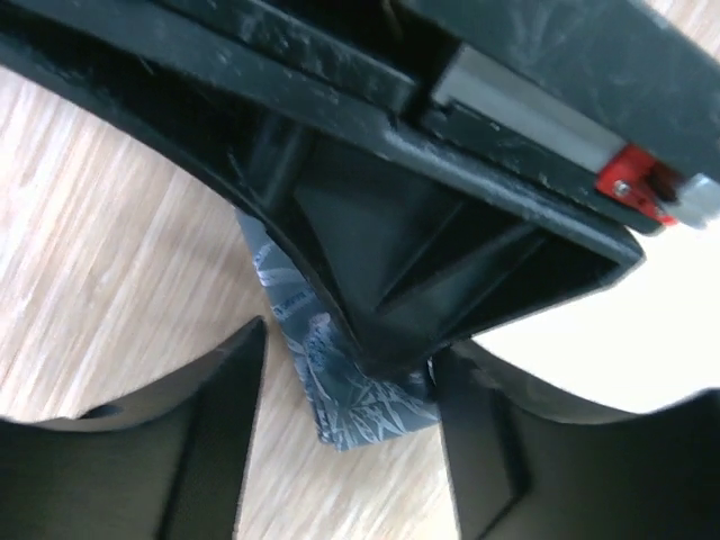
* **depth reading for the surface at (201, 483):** 80 mm
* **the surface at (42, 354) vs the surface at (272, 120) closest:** the surface at (272, 120)
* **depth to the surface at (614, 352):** 155 mm
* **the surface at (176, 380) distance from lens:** 90 mm
